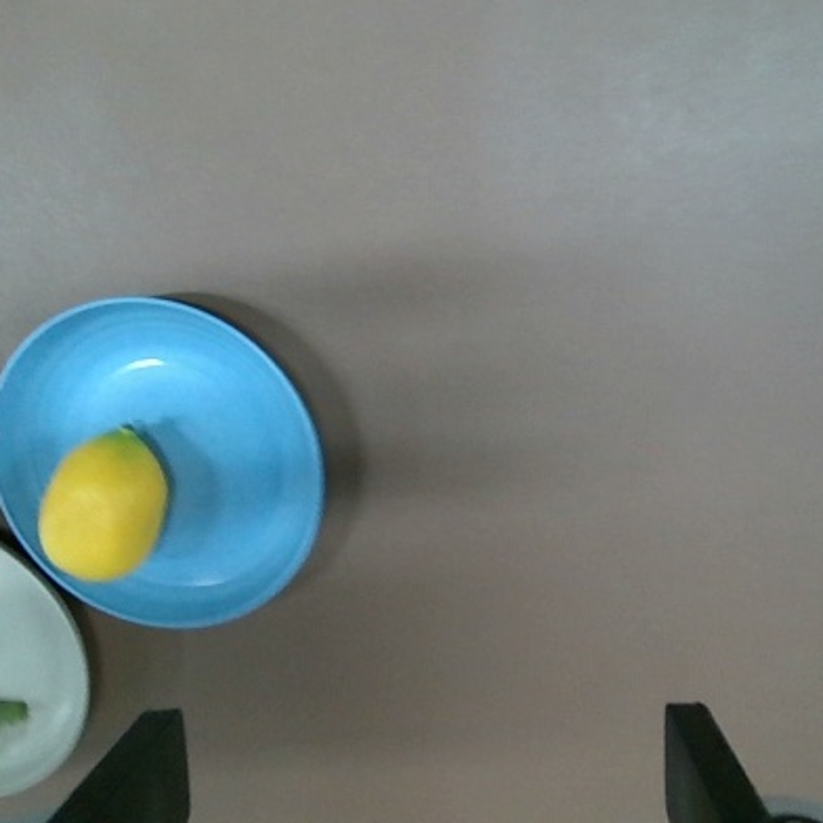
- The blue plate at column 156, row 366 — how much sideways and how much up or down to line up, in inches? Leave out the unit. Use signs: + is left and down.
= [6.8, -2.2]
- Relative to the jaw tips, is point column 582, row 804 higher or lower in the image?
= lower
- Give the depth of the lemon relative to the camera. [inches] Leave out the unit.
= 16.9
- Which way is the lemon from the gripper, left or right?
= left
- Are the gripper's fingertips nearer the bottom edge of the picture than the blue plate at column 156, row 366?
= yes
